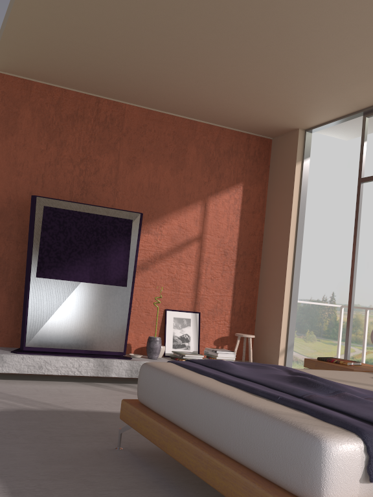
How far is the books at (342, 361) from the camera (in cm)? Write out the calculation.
Edge pixels: (316, 358), (361, 365)
Real size ≈ 38.9 cm
Size in the image = √((361 − 316)² + (365 − 358)²) = 46 px
Focal length ≈ 570 px
Distance from the camera = focal length × real size ÷ size in the image = 570 × 38.9 ÷ 46 = 482.0 cm
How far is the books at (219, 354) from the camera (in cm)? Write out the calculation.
Edge pixels: (203, 352), (235, 355)
Real size ≈ 36.9 cm
Size in the image = √((235 − 203)² + (355 − 352)²) = 32 px
Distance from the camera = focal length × real size ÷ size in the image = 570 × 36.9 ÷ 32 = 657.3 cm
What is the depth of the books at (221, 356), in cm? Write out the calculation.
Edge pixels: (204, 357), (235, 357)
Real size ≈ 36.3 cm
Size in the image = 235 − 204 = 31 px
Distance from the camera = focal length × real size ÷ size in the image = 570 × 36.3 ÷ 31 = 667.5 cm
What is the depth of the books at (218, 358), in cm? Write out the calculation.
Edge pixels: (204, 357), (235, 359)
Real size ≈ 35.6 cm
Size in the image = √((235 − 204)² + (359 − 357)²) = 31 px
Distance from the camera = focal length × real size ÷ size in the image = 570 × 35.6 ÷ 31 = 654.6 cm
